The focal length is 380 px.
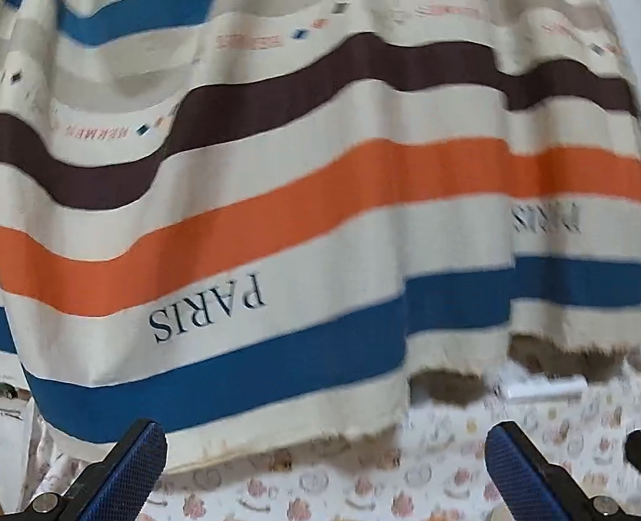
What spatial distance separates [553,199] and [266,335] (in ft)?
1.29

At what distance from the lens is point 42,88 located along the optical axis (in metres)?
0.35

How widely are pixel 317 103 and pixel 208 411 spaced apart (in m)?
0.33

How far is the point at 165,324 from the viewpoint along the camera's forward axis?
1.139ft

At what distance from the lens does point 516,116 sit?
0.47 m

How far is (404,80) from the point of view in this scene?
38.6cm

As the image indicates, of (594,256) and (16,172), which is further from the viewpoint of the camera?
(594,256)

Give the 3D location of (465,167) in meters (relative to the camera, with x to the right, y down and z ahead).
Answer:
(0.153, -0.103, 0.377)

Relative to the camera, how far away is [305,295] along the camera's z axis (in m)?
0.36

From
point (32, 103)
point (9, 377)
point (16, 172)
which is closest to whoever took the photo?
point (16, 172)

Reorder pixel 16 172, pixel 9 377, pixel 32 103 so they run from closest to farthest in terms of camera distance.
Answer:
pixel 16 172
pixel 32 103
pixel 9 377

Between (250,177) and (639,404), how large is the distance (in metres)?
0.68

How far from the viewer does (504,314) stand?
36.9cm

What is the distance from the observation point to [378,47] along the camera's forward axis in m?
0.36

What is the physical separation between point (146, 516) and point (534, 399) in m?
0.53

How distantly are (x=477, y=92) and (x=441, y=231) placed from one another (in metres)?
0.17

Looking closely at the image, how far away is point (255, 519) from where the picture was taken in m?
0.38

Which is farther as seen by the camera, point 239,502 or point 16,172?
point 239,502

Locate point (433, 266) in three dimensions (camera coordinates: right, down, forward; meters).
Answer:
(0.120, 0.005, 0.391)

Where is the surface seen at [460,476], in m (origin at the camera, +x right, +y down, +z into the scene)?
(0.184, 0.276, 0.409)

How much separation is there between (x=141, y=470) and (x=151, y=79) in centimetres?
45.4

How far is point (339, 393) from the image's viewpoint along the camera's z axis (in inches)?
12.92
